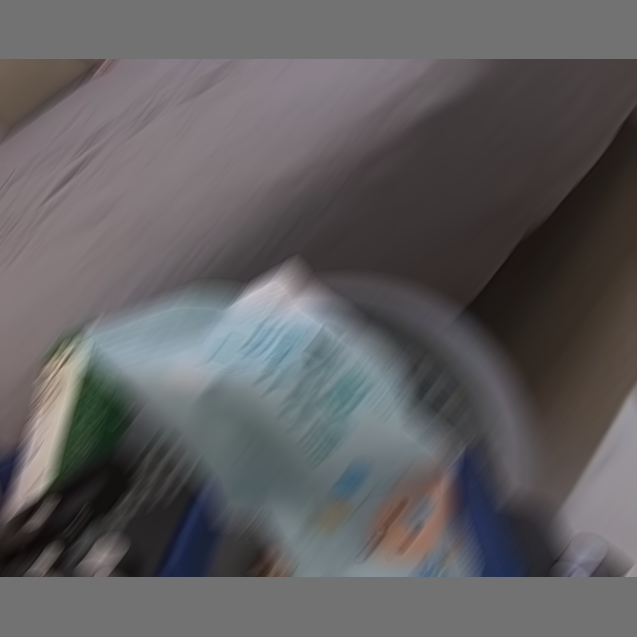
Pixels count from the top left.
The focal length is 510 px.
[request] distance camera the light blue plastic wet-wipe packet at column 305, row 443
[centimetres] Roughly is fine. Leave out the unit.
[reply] 11
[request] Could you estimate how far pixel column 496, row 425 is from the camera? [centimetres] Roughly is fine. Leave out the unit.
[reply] 19
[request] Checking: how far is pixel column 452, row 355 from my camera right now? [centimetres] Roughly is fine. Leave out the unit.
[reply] 23
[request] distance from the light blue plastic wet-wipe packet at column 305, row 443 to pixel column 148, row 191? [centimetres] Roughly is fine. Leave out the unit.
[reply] 44
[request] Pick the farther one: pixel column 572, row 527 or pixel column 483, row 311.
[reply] pixel column 483, row 311
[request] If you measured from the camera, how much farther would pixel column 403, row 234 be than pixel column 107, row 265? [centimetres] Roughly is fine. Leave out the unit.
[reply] 7
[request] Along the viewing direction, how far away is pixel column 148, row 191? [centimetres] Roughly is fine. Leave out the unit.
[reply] 48
